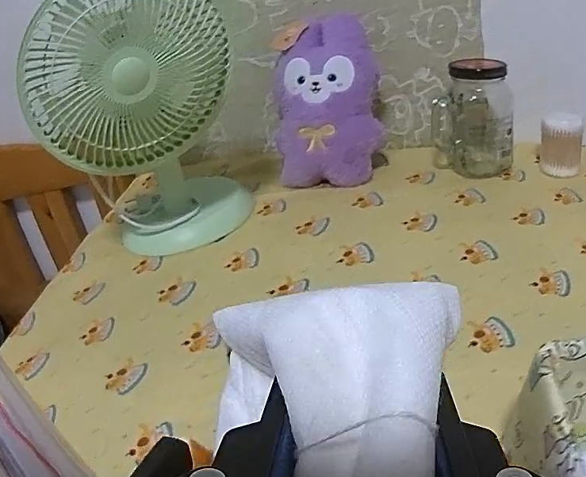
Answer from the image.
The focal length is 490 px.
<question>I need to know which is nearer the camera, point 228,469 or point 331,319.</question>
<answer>Point 228,469.</answer>
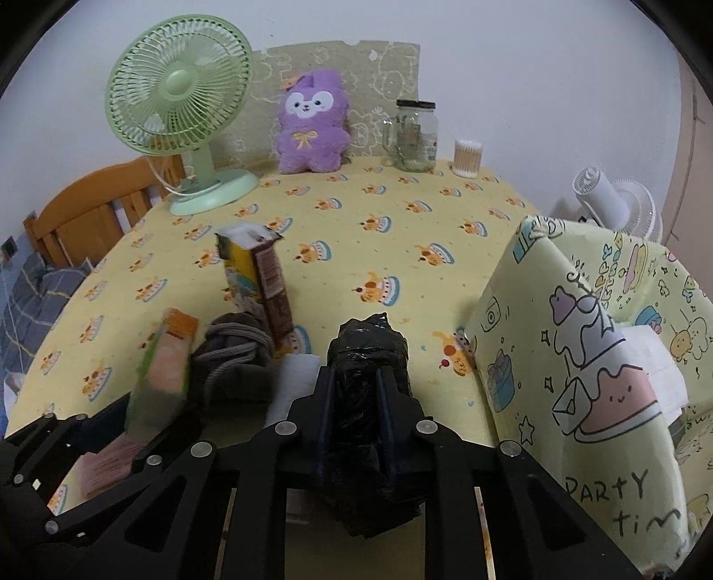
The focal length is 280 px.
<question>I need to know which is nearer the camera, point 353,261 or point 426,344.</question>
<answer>Point 426,344.</answer>
